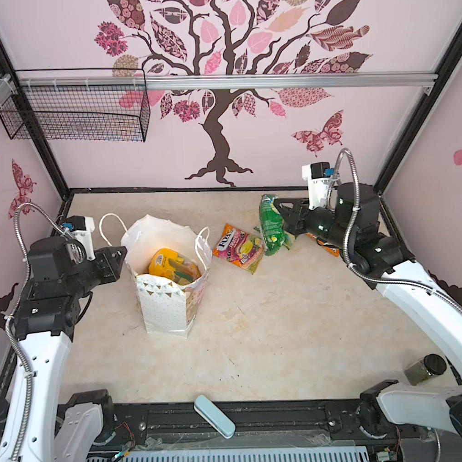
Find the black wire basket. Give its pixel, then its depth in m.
(113, 103), 0.968 m
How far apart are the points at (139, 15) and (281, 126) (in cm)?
53.1
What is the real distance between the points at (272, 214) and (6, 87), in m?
0.76
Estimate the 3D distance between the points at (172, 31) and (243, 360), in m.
0.86
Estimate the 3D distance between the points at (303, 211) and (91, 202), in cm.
83.4
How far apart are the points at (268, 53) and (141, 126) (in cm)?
40.4
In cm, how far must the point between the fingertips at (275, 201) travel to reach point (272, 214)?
2.9
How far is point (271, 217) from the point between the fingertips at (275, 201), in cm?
3.8
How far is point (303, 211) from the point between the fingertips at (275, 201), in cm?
10.7
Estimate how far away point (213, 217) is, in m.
1.15
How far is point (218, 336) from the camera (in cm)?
89.1
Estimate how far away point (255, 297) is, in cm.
96.4
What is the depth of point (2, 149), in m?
0.84
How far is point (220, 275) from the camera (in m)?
1.01
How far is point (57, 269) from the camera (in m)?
0.54
